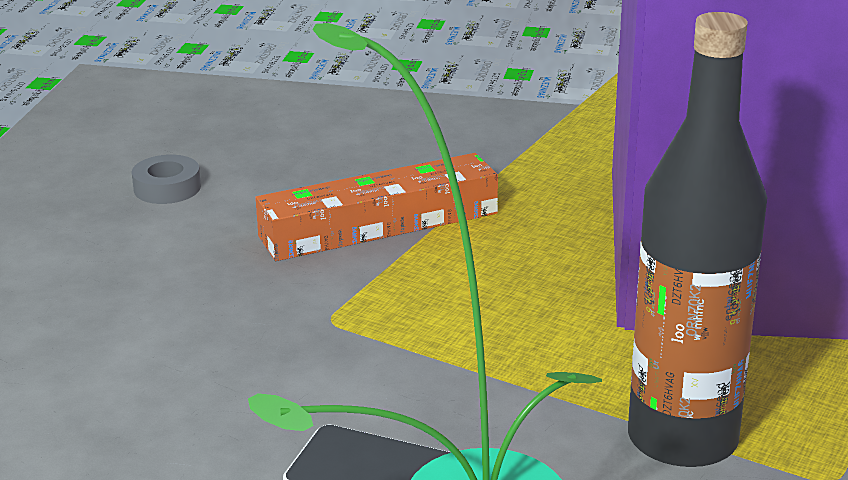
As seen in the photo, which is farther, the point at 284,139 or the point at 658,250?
the point at 284,139

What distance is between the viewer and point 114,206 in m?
1.333

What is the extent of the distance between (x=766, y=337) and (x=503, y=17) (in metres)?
2.398

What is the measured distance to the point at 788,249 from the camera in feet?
3.621

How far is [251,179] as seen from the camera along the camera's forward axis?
1.375 metres

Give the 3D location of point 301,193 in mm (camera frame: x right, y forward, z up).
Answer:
(-103, 1265, 39)

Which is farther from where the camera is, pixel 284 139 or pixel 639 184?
pixel 284 139

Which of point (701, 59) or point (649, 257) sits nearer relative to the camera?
point (701, 59)

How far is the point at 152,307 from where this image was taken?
1186 millimetres

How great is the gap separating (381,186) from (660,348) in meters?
0.376

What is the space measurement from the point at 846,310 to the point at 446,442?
43.2 cm

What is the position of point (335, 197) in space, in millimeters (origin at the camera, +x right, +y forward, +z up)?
(-74, 1258, 35)

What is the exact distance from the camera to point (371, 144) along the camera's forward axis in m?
1.436

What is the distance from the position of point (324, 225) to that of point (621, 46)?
0.292 meters

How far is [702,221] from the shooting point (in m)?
0.914

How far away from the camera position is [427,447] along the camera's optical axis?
3.326ft

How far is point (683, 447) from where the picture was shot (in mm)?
998

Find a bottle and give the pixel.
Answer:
(699, 267)

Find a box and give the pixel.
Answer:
[373, 206]
